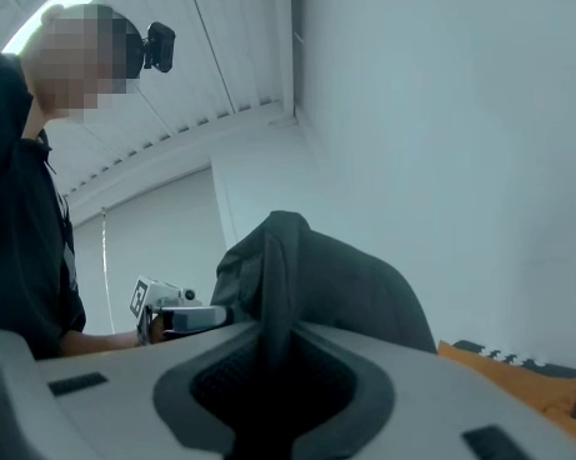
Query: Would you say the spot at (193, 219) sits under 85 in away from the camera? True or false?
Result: true
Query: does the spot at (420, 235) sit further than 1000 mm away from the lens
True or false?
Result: false
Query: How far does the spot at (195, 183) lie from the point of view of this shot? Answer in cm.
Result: 174.9 cm
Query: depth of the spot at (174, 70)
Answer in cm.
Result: 105.4 cm
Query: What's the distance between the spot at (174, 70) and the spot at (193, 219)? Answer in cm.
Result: 129.2 cm
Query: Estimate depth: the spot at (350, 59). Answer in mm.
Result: 740 mm
